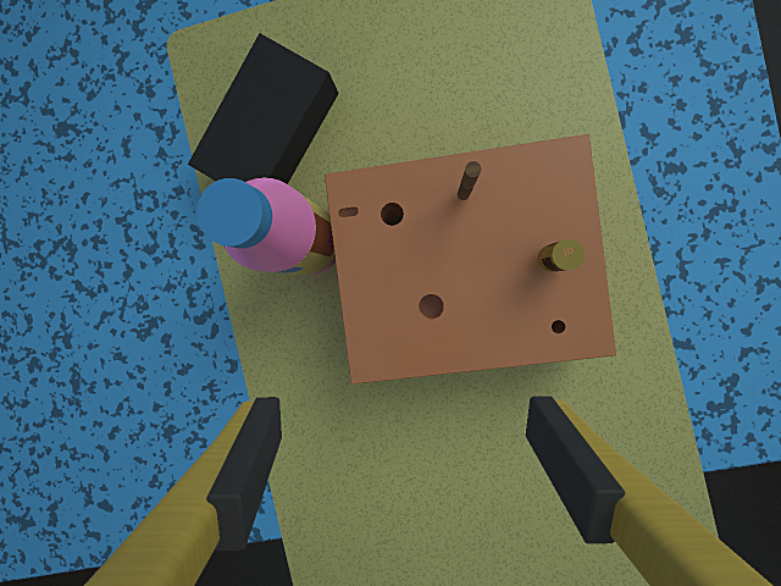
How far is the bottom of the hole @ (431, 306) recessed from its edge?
~1.2 centimetres
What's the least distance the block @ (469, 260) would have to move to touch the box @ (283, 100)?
~4.0 centimetres
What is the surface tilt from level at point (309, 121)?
~89 degrees
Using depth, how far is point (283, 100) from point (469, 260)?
~16.3 centimetres
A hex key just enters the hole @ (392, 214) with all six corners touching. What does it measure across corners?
~1.4 centimetres
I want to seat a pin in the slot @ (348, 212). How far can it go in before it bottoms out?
~0.5 centimetres
